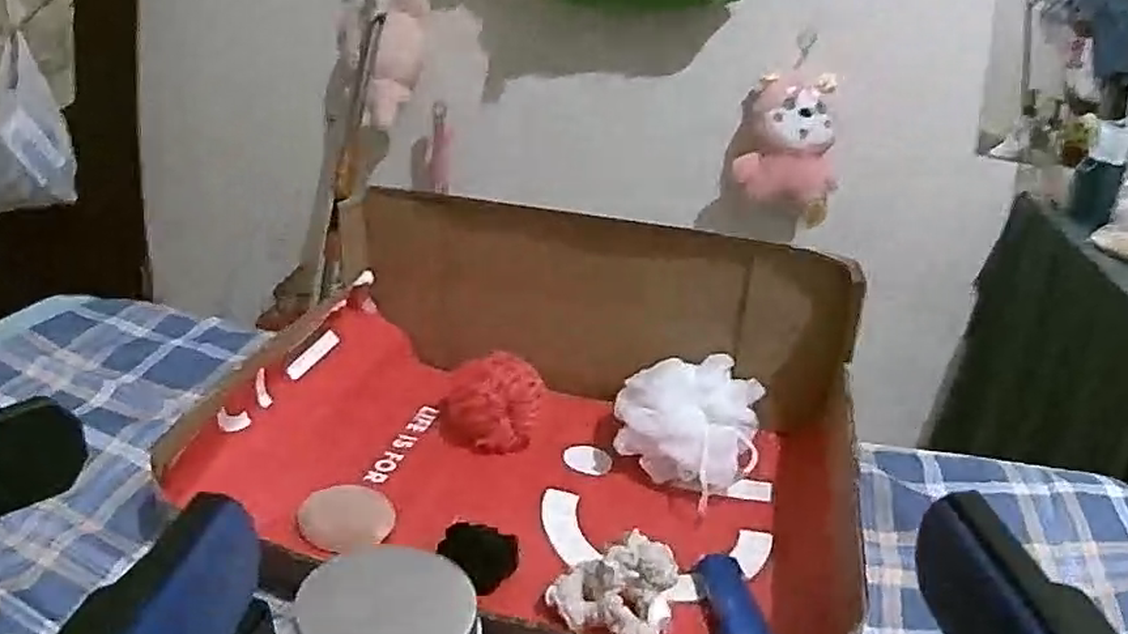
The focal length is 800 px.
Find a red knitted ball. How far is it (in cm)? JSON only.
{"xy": [490, 409], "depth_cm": 48.8}
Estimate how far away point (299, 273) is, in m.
1.633
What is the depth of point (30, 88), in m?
1.158
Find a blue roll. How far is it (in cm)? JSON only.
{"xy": [737, 621], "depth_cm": 36.5}
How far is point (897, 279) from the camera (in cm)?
140.4
